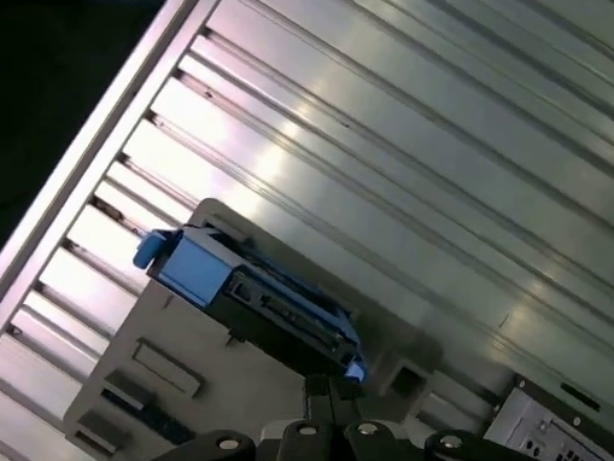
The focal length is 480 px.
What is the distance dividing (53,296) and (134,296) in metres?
0.066

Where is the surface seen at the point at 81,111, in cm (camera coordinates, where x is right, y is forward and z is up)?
(-57.4, 119.2, 30.2)

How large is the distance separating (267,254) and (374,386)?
0.128 metres

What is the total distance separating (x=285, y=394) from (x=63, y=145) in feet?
3.546

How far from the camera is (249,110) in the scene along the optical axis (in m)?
0.374

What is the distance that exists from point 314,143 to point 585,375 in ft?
0.908

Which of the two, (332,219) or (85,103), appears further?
(85,103)

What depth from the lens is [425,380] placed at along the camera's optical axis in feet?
1.090

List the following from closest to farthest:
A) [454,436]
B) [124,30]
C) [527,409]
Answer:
[454,436], [527,409], [124,30]

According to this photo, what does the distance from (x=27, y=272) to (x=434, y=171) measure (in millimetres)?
329

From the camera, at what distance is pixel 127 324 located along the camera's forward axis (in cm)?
36.4

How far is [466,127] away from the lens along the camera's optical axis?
1.227 ft

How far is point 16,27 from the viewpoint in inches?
46.45

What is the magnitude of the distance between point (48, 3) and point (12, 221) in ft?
1.857

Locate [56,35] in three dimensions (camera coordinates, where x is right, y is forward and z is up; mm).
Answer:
(-640, 1184, 497)

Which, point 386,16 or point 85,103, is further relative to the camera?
point 85,103

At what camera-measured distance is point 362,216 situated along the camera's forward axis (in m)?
0.373

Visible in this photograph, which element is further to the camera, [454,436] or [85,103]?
[85,103]

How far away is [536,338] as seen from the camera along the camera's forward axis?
0.374 metres

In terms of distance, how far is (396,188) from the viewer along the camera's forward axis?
1.226 ft

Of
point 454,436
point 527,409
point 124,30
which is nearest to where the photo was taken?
point 454,436

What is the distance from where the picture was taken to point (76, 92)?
1190 mm

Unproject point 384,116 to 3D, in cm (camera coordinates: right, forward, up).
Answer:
(6.1, 37.4, 9.0)
